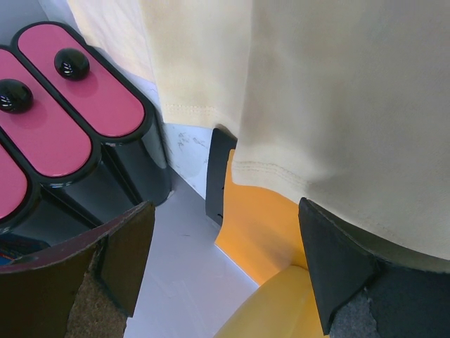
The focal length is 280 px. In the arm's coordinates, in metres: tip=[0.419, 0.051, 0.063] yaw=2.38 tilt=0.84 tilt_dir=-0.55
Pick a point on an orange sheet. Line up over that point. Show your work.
Orange sheet: at (253, 229)
Spot straight below the gripper: (265, 170)
Gap right in the image ≈ -0.003 m
Gap up in the image ≈ -0.122 m
Image right, in the arm's axes = (cos(yaw), sin(yaw)) = (cos(2.38), sin(2.38)) = (-0.724, 0.690)
Image up, in the arm's axes = (-sin(yaw), cos(yaw)) = (-0.690, -0.724)
Move = gap right × image right + gap up × image up = -0.003 × (-0.724, 0.690) + (-0.122) × (-0.690, -0.724) = (0.086, 0.086) m
Goal = tip + move = (0.419, 0.051) + (0.086, 0.086) = (0.505, 0.137) m
Distance to move = √(0.086² + 0.086²) = 0.122 m
Lined up before the move (within 0.02 m)? 0.122 ≥ 0.02, so no
